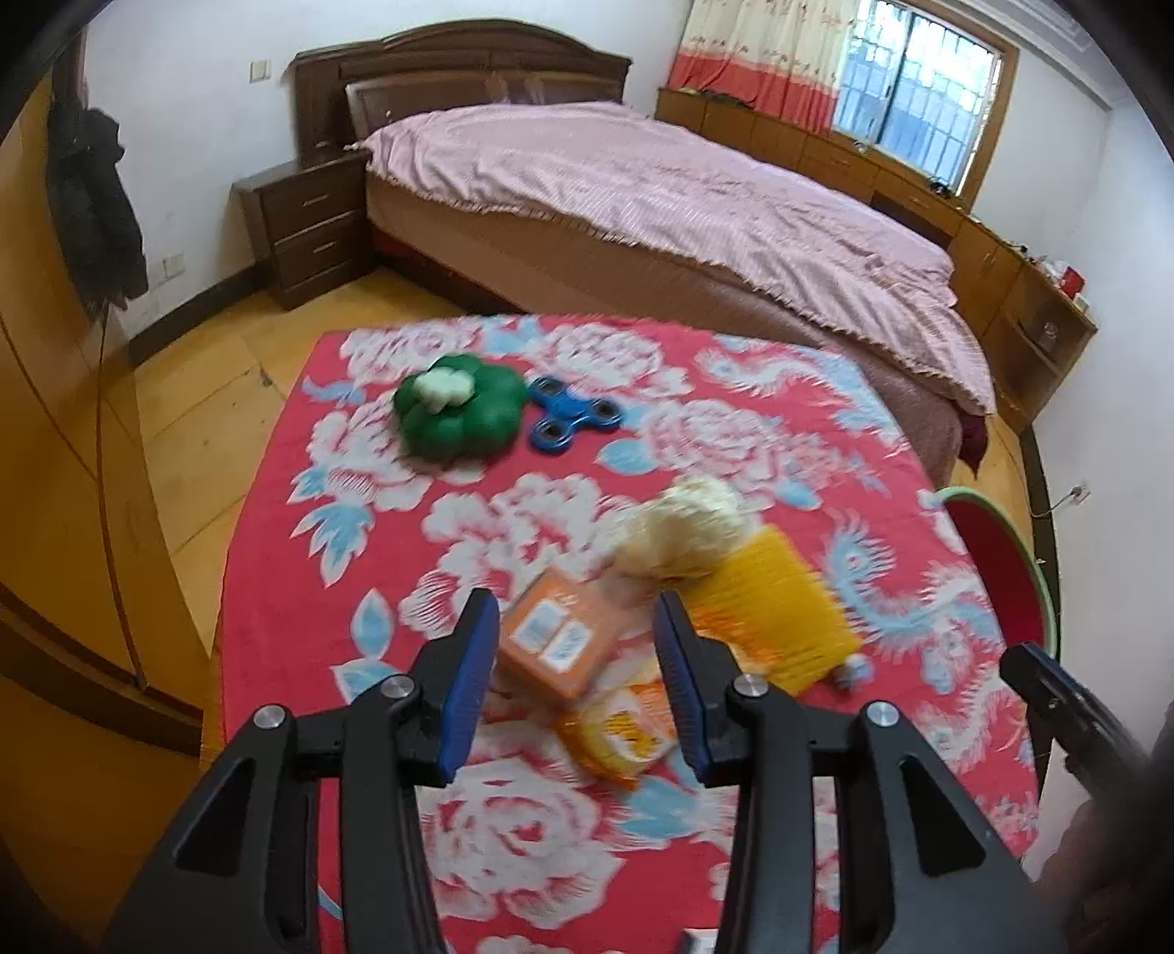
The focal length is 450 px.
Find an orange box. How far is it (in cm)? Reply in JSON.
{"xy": [560, 634], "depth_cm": 17.6}
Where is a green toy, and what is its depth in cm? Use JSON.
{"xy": [458, 409], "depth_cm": 27.9}
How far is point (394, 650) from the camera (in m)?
0.209
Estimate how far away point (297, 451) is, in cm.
27.7
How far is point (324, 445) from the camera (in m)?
0.285
